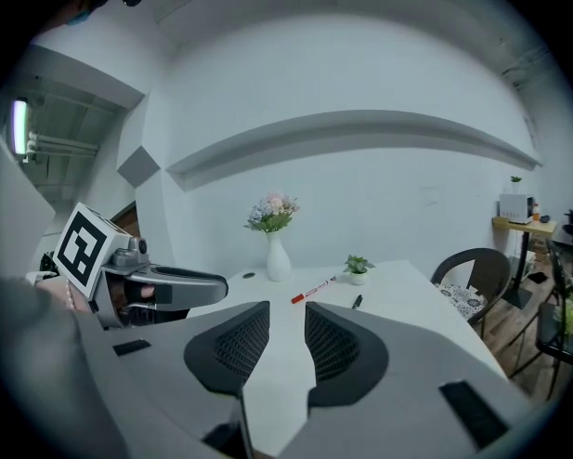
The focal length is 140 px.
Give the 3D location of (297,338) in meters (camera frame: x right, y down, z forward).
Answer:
(0.023, 0.230, 0.250)

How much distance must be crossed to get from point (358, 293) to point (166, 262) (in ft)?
3.480

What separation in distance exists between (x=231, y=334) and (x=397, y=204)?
0.961 metres

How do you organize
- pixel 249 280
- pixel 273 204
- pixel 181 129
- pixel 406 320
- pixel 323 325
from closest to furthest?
pixel 323 325, pixel 406 320, pixel 273 204, pixel 249 280, pixel 181 129

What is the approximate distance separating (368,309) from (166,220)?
105.1 cm

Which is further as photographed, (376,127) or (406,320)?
(376,127)

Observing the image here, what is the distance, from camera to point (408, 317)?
0.216 meters

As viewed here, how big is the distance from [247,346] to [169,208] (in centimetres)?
99.2

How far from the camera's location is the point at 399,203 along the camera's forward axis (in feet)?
2.282

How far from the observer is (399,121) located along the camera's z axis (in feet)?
1.902

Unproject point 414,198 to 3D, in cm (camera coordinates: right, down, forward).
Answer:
(78.7, -19.7, 67.5)

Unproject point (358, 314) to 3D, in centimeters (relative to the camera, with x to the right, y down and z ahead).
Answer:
(4.8, 5.6, 7.7)

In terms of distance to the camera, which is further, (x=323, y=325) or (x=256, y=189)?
(x=256, y=189)

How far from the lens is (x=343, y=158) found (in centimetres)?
71.1

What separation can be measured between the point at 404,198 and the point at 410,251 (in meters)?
0.337

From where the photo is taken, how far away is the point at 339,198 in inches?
29.19

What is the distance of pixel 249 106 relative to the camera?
0.592m

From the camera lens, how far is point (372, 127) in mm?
659

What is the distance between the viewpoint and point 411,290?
0.960 ft

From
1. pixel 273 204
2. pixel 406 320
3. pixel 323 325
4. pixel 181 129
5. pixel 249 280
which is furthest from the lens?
pixel 181 129

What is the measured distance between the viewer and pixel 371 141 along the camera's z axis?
0.675 meters

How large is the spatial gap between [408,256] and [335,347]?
3.295 feet

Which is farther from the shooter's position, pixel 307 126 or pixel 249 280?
pixel 307 126
